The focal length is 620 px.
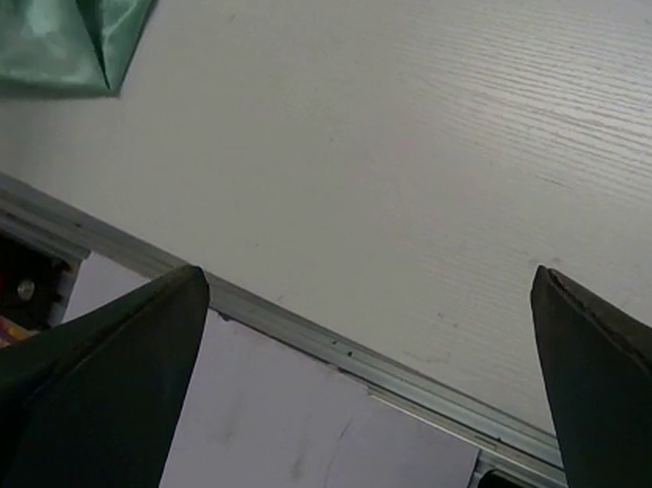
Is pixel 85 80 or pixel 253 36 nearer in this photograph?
pixel 253 36

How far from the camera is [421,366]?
1.419 feet

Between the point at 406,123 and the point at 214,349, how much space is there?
0.234 meters

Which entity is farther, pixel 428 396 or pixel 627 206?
pixel 428 396

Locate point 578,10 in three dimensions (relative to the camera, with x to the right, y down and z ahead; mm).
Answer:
(169, -157, 388)

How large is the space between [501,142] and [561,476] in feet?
0.732

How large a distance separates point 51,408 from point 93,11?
1.868 ft

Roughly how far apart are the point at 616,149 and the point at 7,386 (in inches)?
14.98

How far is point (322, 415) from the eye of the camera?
46.3cm

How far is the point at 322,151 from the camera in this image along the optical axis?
472 mm

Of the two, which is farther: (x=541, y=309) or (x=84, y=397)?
(x=541, y=309)

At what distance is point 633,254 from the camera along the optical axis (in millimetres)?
370

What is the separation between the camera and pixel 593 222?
38.2 cm

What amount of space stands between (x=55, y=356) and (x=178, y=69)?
0.481 metres

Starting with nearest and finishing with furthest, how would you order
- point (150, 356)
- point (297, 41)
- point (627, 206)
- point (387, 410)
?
point (150, 356), point (627, 206), point (387, 410), point (297, 41)

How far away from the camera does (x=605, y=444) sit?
0.317ft

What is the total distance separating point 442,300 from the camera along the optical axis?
42.6 centimetres

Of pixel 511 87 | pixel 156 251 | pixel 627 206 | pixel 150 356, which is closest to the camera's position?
pixel 150 356

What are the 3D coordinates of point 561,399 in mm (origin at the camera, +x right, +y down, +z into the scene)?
(47, 31, 121)

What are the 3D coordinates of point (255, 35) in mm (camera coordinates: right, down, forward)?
(-57, -170, 501)

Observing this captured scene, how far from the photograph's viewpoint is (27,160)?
2.017ft

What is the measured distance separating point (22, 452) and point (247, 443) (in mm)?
430

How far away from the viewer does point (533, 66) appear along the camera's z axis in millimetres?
401
